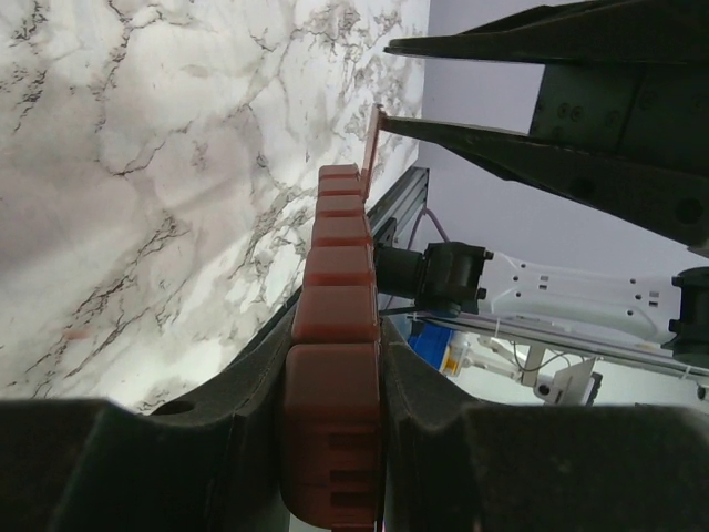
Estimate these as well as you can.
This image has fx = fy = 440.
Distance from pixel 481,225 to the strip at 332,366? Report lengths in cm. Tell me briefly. About 76.7 cm, straight-line.
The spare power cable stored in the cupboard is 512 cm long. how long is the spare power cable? 512 cm
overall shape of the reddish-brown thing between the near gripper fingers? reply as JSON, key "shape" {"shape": "long segmented bar"}
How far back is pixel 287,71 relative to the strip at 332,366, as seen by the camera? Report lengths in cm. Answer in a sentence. It's 20.2 cm deeper.
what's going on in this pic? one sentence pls A reddish-brown segmented piece sits between black gripper fingers over a marble-patterned surface, with a second black gripper reaching in from the upper right and a white and black robot arm behind.
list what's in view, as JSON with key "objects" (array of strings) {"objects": ["marble-patterned surface", "reddish-brown segmented piece", "black gripper fingers", "second black gripper", "white and black robot arm", "metal frame rail", "purple cable"]}
